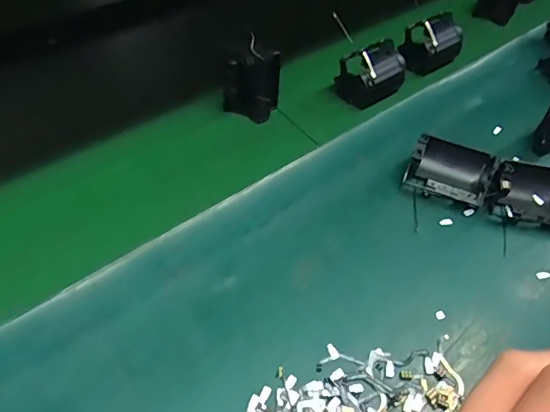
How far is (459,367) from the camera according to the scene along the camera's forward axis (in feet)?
1.13

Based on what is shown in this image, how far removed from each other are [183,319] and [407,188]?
0.739 feet

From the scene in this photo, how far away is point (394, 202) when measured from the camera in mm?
433

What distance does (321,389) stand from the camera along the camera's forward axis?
32.4 centimetres

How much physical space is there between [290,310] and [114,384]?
0.425ft

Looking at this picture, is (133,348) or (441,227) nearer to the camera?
(133,348)

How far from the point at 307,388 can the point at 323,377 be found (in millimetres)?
15

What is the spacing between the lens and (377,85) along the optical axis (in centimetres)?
49.7

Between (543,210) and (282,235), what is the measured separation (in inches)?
9.27

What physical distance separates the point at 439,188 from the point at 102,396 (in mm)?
313

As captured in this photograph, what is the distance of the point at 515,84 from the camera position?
0.55 m

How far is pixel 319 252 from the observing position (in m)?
0.40

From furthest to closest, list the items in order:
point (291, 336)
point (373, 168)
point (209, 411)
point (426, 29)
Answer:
1. point (426, 29)
2. point (373, 168)
3. point (291, 336)
4. point (209, 411)

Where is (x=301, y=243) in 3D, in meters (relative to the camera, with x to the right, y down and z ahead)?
(0.022, 0.031, 0.399)

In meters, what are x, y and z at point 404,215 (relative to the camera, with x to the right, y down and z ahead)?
(0.114, 0.008, 0.424)

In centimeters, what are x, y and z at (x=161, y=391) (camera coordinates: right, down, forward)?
(-7.4, 12.1, 32.4)

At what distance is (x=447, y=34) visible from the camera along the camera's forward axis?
0.56 metres

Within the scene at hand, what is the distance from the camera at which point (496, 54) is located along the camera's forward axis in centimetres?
56.0

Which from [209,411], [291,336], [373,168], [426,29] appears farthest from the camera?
[426,29]

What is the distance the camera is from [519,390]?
0.553 ft

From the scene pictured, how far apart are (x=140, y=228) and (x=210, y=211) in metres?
0.19

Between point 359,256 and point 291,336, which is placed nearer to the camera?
point 291,336

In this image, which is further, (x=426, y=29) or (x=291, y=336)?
(x=426, y=29)
